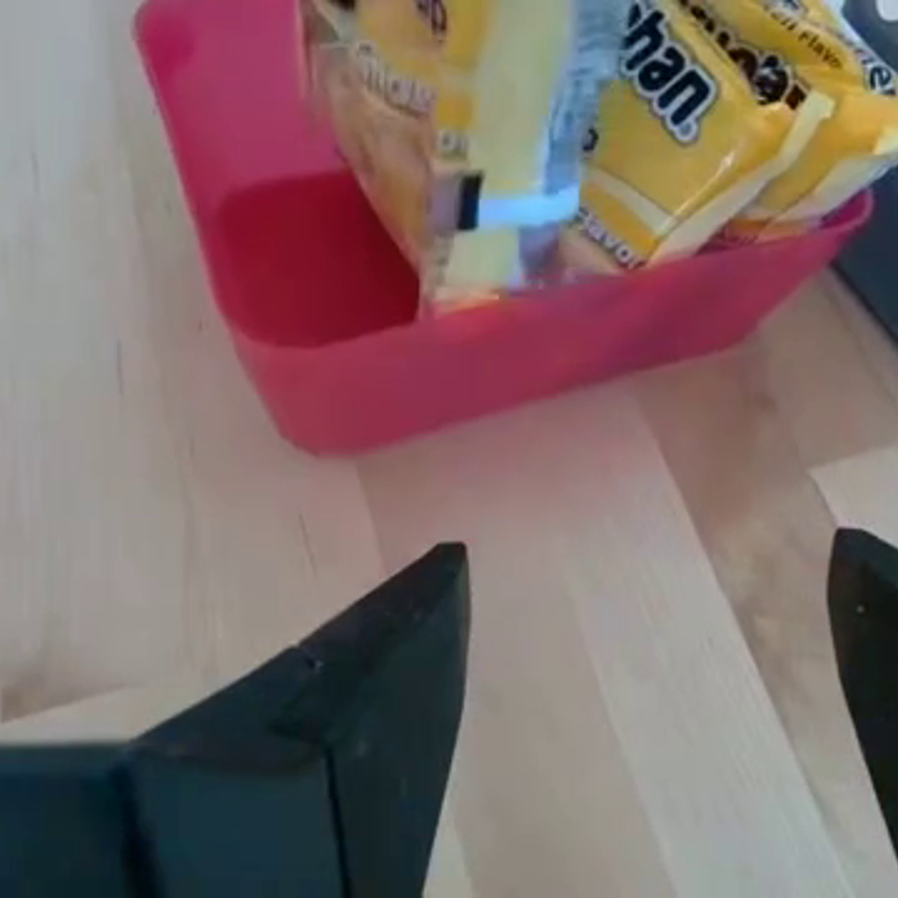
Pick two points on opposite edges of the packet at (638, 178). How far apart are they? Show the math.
Real span ≈ 6.0 cm
Opposite edges: (572, 269), (728, 58)
Apparent span = sqrt((728 - 572)^2 + (269 - 58)^2) = 262 px
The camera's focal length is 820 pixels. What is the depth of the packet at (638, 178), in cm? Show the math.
Distance from the camera = focal length * real span / apparent span = 820 * 6.0 / 262 = 18.8 cm
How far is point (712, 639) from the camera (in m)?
0.23
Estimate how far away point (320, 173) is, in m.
0.28
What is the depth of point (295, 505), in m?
0.22
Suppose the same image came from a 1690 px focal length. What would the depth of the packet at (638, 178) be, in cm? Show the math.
Distance from the camera = focal length * real span / apparent span = 1690 * 6.0 / 262 = 38.7 cm
